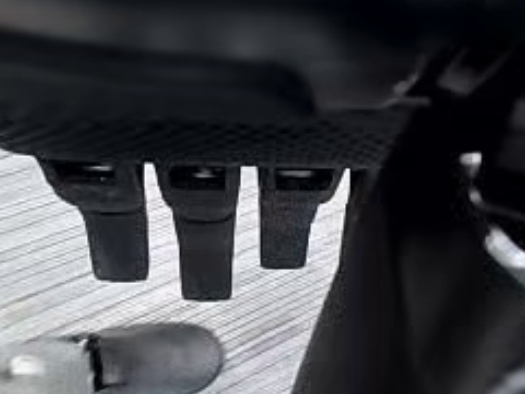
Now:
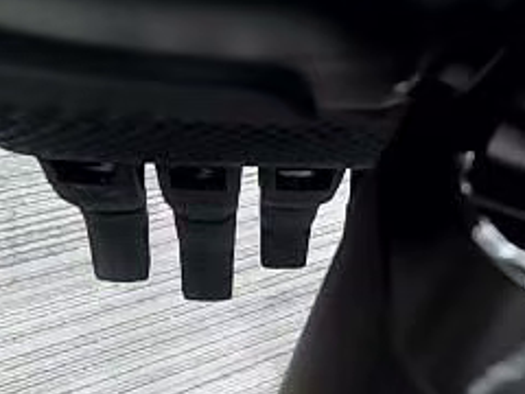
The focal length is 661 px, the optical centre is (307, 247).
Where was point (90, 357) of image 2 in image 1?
hidden
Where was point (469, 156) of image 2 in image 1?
on the gripper
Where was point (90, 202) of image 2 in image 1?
on the gripper
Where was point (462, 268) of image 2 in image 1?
on the gripper
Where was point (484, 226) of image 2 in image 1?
on the gripper
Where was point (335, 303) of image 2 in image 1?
on the gripper
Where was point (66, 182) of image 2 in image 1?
on the gripper
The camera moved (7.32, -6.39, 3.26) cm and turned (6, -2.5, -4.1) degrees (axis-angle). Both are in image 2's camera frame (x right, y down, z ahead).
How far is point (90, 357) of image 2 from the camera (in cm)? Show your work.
Same point in image 1: hidden, so can't triangulate
Depth ≈ 61.7 cm
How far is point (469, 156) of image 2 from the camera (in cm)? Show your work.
Same point in image 1: it moves with the camera, so can't triangulate
Depth ≈ 6.4 cm
